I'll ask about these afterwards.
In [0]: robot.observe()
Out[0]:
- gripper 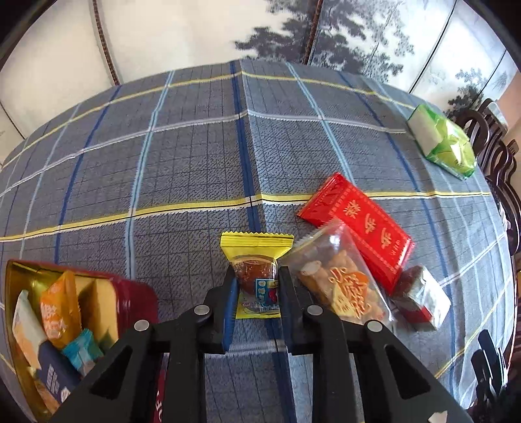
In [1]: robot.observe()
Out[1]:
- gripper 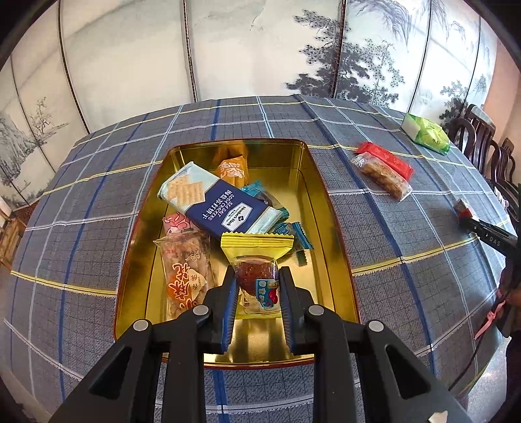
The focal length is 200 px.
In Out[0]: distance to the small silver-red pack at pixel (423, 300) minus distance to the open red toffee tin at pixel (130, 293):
20 millimetres
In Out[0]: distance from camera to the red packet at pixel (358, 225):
149 millimetres
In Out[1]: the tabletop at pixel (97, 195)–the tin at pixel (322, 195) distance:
340 millimetres
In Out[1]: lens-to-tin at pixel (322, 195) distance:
189 millimetres
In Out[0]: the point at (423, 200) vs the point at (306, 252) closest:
The point at (306, 252)
